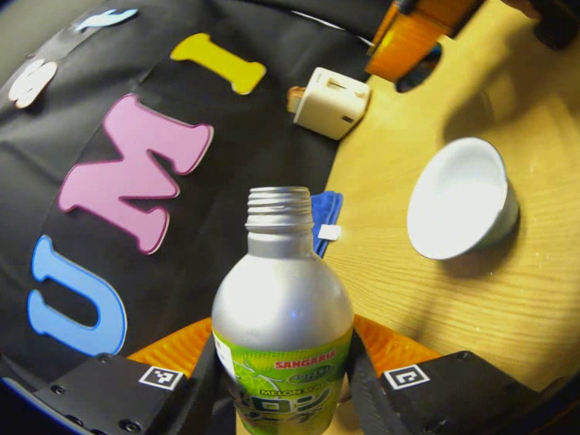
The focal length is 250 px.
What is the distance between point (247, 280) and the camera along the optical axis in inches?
3.55

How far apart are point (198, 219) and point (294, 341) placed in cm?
48.8

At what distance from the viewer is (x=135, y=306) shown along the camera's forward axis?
0.45m

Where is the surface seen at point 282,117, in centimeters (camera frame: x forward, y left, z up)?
(59.3, 1.9, 29.3)

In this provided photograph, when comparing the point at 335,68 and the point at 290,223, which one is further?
the point at 335,68

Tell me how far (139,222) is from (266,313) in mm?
504

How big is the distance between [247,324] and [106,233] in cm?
53.8

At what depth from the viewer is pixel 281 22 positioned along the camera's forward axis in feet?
1.61

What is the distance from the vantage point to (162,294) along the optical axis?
471mm

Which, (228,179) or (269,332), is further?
(228,179)

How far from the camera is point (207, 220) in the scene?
52.5cm

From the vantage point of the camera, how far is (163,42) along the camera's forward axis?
0.47 meters

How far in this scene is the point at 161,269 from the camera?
18.80 inches

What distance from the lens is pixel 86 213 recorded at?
16.98 inches

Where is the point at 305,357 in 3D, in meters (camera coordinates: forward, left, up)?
(0.078, -0.006, -0.059)

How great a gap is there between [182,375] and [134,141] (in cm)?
59.4

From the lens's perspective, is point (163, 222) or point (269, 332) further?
point (163, 222)

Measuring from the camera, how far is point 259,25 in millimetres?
493

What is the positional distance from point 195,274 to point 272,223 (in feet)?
1.57

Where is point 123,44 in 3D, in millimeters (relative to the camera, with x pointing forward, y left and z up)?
(438, 510, 595)

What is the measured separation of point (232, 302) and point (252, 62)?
2.281 ft
